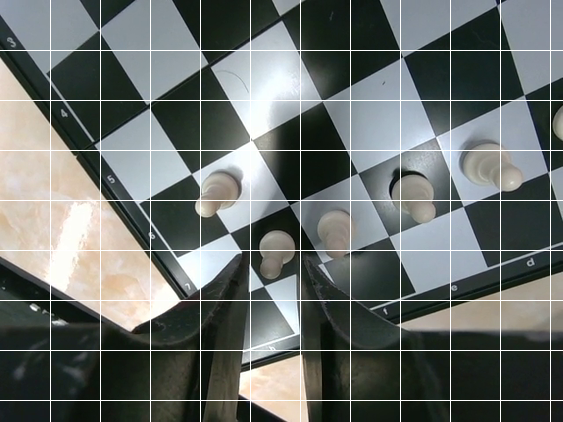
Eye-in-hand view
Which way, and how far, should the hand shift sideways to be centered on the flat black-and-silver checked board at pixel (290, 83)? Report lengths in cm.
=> right: 0.7 centimetres
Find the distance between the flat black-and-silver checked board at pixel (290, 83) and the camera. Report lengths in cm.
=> around 12.9 centimetres
